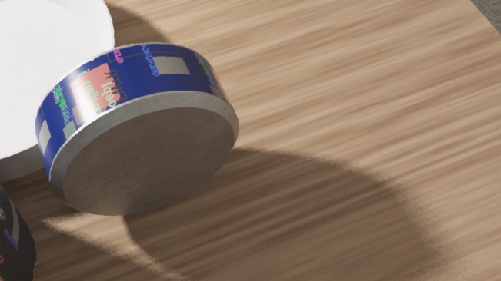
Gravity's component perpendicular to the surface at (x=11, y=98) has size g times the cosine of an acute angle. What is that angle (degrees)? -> 0°.
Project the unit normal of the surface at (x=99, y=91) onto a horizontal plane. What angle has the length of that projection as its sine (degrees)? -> 16°.
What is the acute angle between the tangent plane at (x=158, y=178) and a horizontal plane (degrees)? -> 90°.
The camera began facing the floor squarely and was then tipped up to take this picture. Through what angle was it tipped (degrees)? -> 34°.
